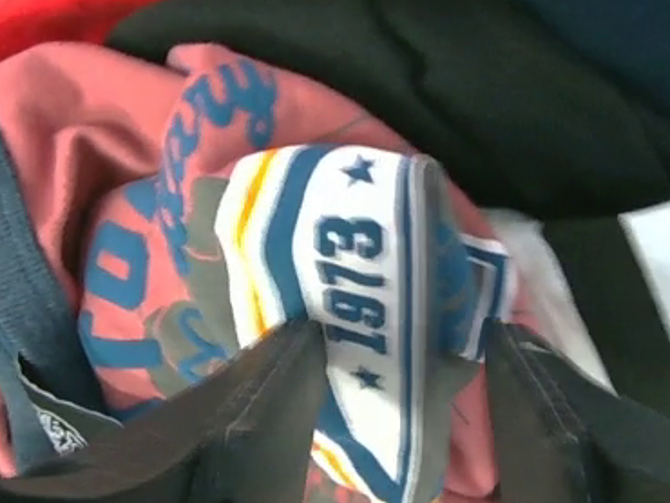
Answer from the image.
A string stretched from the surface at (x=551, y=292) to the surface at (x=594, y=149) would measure 0.036 m.
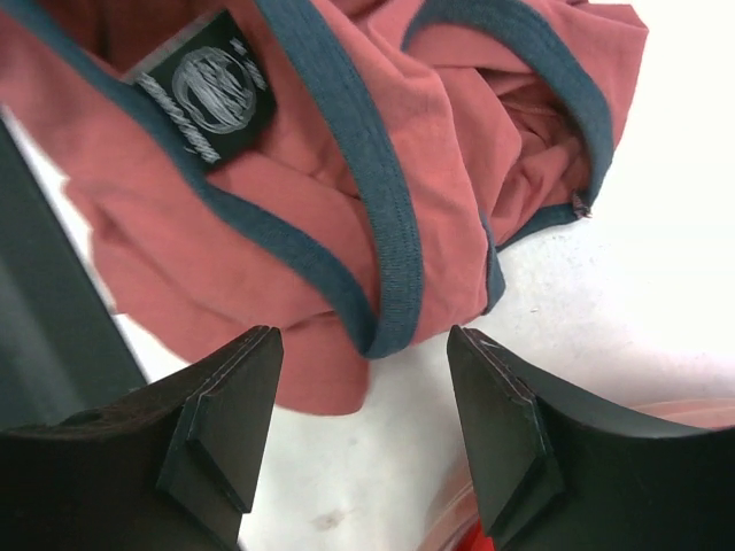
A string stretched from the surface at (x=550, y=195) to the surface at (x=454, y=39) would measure 0.109 m.
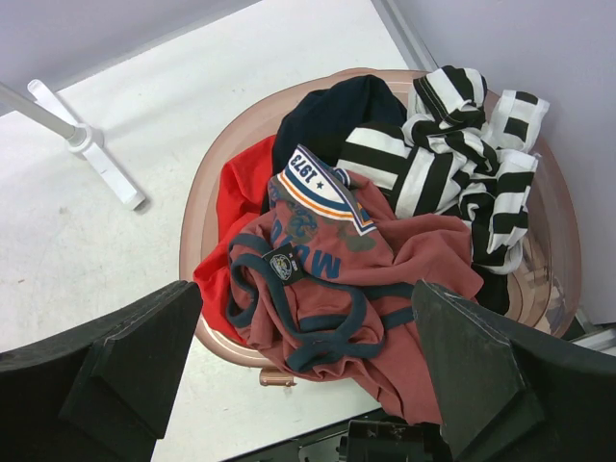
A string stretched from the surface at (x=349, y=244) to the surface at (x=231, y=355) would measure 0.181 m.
